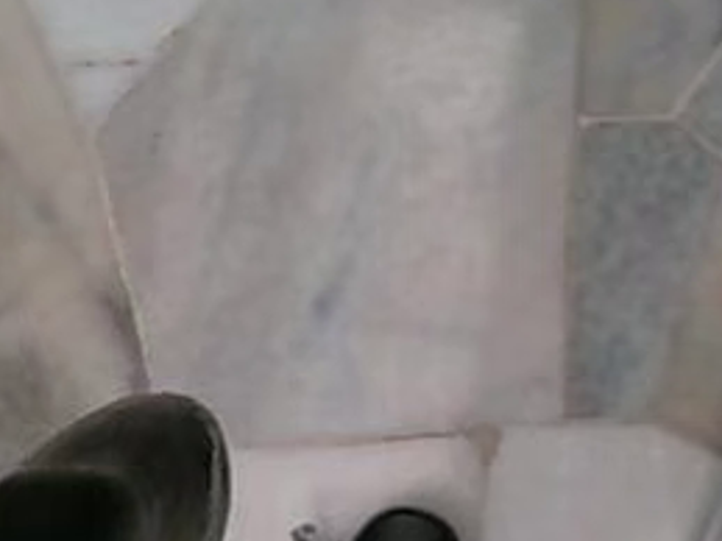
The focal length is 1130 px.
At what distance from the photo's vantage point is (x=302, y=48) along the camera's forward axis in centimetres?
67.8

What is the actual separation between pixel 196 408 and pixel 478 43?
585 millimetres

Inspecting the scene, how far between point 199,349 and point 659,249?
0.884 ft

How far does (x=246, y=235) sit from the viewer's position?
0.67 meters

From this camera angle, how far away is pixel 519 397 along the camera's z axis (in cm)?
63.4

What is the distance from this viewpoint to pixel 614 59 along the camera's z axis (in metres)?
0.65

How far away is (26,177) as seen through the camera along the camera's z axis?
68.6cm

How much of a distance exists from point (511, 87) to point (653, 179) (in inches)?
3.80

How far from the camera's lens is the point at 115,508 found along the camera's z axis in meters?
0.07

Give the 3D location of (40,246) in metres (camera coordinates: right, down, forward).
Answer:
(-0.190, -0.013, 0.679)

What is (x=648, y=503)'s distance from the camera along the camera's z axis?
61.6cm

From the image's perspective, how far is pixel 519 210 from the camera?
0.65 metres

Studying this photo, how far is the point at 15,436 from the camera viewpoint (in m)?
0.66

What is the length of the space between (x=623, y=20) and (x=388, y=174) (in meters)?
0.16

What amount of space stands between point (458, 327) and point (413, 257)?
0.157 feet

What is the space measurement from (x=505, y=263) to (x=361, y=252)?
84 millimetres

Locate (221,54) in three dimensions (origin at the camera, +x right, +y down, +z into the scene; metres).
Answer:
(-0.082, -0.125, 0.683)

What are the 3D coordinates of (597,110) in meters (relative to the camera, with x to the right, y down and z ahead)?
(0.134, -0.090, 0.650)
